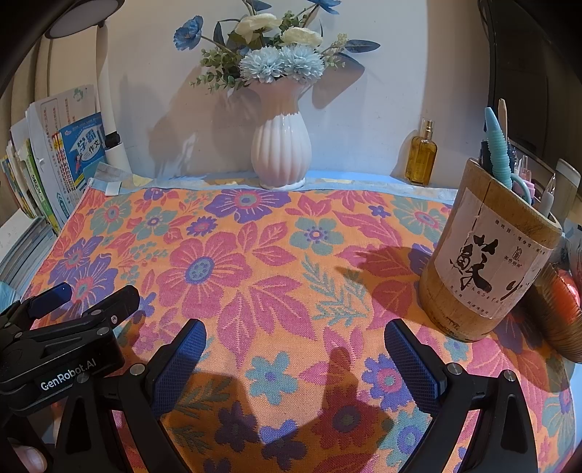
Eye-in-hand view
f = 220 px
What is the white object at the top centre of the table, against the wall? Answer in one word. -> Vase
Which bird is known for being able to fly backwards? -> The hummingbird
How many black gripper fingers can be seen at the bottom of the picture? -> There are two black gripper fingers.
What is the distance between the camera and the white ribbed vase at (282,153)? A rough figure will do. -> 11in.
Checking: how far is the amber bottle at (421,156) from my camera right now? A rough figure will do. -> 14in.
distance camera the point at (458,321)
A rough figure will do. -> 5in.
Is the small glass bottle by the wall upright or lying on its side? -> The small glass bottle is standing upright.
